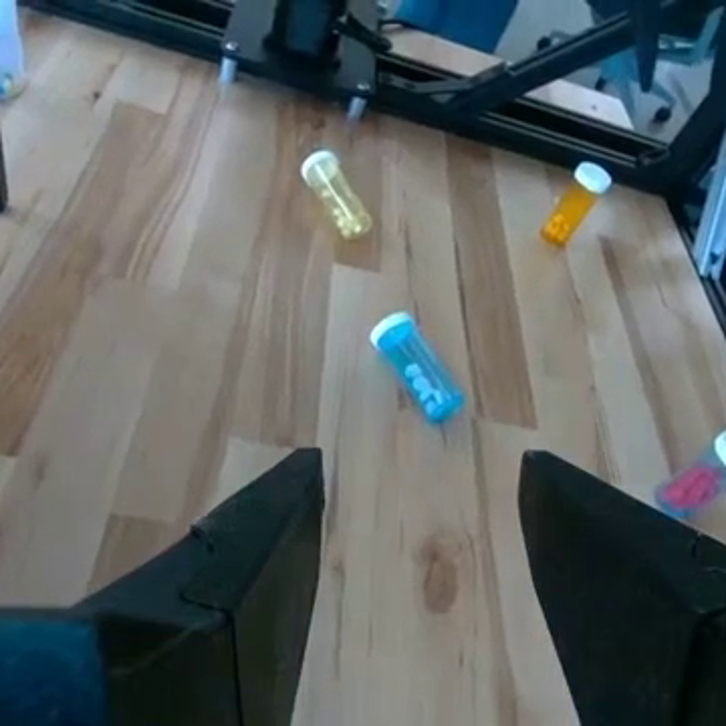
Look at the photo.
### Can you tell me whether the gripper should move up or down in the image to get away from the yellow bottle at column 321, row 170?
down

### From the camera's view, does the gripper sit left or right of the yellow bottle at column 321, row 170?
right

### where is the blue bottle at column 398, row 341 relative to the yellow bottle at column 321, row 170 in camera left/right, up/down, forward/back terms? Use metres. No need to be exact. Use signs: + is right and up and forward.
[0.05, -0.12, -0.07]

